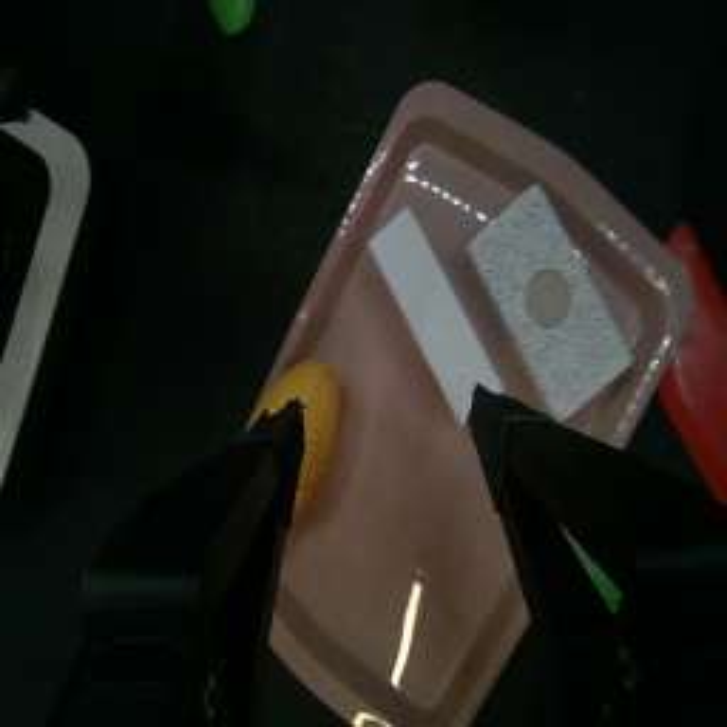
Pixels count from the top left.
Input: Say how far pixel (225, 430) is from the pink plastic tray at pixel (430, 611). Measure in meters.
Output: 0.13 meters.
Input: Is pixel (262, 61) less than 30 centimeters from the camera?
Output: Yes.
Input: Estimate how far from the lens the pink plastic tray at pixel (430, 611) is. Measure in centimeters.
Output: 22 centimeters.
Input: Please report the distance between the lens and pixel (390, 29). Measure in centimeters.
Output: 23 centimeters.
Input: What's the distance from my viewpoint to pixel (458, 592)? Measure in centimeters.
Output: 22 centimeters.
